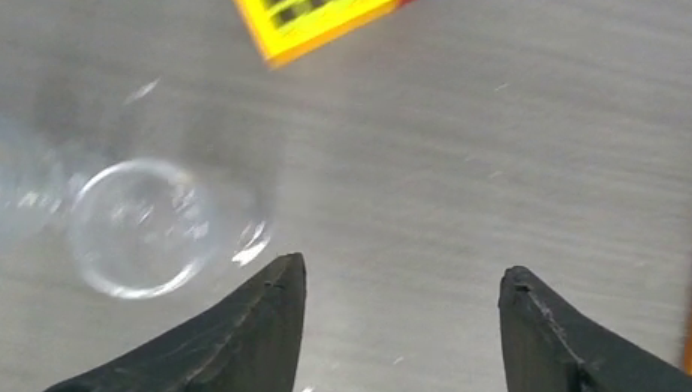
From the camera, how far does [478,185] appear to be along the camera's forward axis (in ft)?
1.518

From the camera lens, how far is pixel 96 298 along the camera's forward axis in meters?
0.468

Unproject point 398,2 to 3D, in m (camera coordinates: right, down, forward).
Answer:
(0.038, -0.135, 0.452)

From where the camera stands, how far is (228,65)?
469mm

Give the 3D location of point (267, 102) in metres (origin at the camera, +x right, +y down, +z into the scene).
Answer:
(-0.053, -0.066, 0.467)

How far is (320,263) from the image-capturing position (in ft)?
1.524

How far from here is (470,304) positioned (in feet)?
1.513

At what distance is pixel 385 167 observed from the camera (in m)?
0.465

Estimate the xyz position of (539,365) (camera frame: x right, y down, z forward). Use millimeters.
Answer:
(30, 27, 99)

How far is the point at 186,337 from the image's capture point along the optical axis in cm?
9.9

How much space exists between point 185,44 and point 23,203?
0.180 m

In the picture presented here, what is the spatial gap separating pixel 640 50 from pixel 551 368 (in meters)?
0.437

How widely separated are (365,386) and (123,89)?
0.269m

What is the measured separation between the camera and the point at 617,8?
462 millimetres

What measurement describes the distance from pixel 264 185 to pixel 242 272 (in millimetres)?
63

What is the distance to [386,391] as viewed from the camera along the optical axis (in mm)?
462

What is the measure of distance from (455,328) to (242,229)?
167 millimetres

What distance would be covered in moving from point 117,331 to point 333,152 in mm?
195
